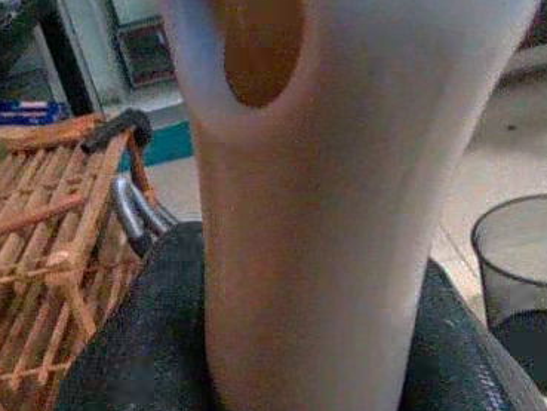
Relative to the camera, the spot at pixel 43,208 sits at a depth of 97.5 cm.
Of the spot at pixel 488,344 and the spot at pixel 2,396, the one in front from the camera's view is the spot at pixel 488,344.
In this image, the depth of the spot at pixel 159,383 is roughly 5.9 cm.
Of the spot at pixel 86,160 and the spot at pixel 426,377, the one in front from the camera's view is the spot at pixel 426,377.
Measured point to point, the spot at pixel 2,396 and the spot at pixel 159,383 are 108.3 cm apart.
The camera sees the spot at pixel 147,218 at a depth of 125.3 cm.
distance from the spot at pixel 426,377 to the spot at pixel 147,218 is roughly 122.2 cm
